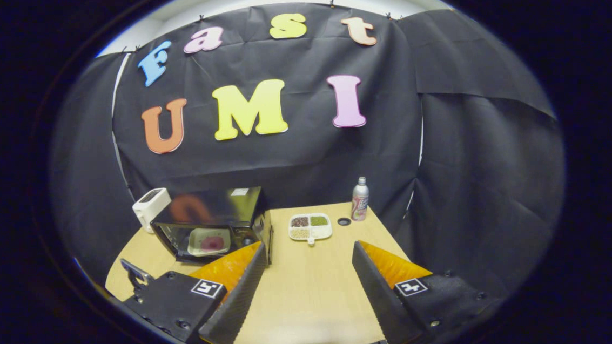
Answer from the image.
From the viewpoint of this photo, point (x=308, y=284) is 36.0 cm away.
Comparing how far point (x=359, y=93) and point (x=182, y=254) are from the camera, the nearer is point (x=182, y=254).
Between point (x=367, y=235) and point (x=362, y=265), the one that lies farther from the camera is point (x=367, y=235).
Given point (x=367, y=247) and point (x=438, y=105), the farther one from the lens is point (x=438, y=105).
